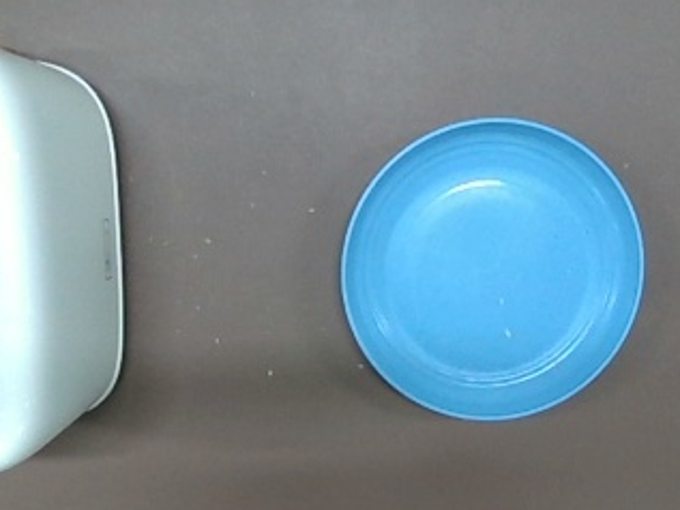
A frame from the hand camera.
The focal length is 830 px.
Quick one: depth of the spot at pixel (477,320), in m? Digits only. 0.560
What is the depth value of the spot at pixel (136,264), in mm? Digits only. 563
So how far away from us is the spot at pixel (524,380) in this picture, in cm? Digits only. 55.9
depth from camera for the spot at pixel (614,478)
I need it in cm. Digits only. 57.5
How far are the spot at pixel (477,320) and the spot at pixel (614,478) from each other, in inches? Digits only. 6.1
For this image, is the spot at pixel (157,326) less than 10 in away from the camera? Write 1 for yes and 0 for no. 0
